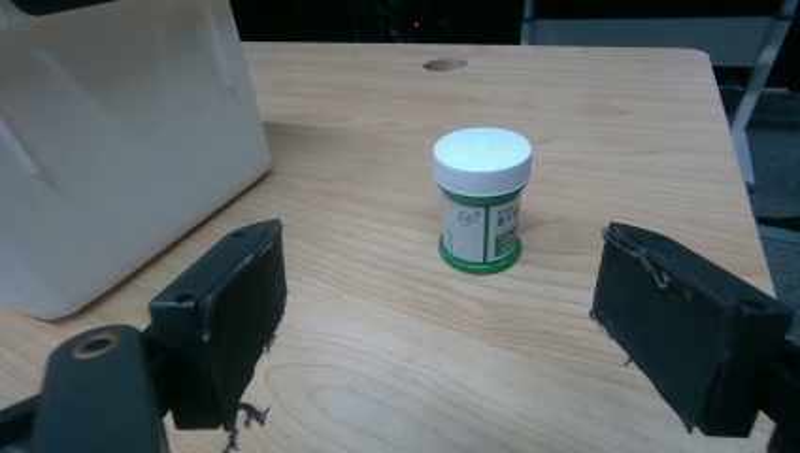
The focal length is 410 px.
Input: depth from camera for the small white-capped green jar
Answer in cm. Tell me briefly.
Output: Estimated at 16.4cm.
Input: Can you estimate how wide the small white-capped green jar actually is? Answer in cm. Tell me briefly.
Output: Approximately 3.1cm.
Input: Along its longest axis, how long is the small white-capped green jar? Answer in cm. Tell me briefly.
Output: around 6.3cm
